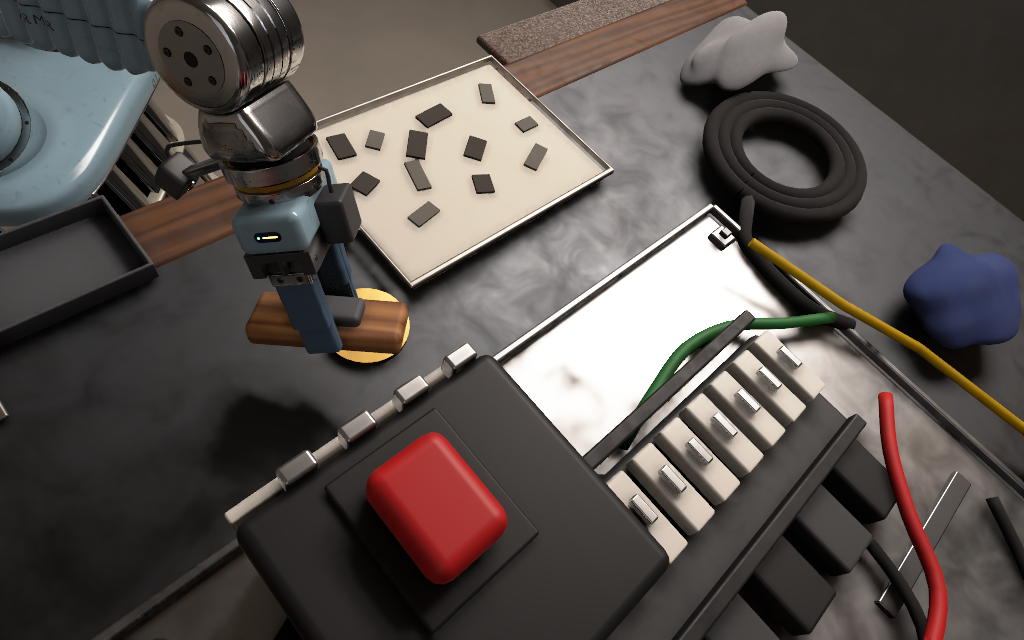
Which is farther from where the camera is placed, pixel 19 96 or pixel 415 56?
pixel 415 56

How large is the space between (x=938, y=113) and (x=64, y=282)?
1.855 meters

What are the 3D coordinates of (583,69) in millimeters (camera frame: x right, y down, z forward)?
(107, -374, 916)

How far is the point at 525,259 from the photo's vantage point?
71.3cm

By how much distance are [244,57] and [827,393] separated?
2.143 ft

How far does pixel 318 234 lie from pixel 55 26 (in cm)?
19.9

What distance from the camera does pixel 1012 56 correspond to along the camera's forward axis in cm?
139.3

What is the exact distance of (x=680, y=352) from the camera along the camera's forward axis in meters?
0.647

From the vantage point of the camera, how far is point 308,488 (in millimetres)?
383

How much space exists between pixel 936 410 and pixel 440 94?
710mm

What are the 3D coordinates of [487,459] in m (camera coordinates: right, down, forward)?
(-0.017, 0.095, 0.419)

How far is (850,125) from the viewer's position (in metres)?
1.011

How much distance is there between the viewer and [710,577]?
1.696ft

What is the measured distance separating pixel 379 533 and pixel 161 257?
0.401m

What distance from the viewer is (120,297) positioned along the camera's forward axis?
57.9cm

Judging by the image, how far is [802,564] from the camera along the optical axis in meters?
0.548

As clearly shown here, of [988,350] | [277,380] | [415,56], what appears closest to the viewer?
[277,380]

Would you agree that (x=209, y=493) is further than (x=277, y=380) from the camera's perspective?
No

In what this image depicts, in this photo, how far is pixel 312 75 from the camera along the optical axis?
1802 mm

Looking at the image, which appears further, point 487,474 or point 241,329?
point 241,329

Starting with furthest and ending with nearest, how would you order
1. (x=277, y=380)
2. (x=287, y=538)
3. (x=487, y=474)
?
(x=277, y=380) > (x=487, y=474) > (x=287, y=538)

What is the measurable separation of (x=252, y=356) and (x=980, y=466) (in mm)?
788

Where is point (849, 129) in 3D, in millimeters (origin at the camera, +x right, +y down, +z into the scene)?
(553, -312, 1005)
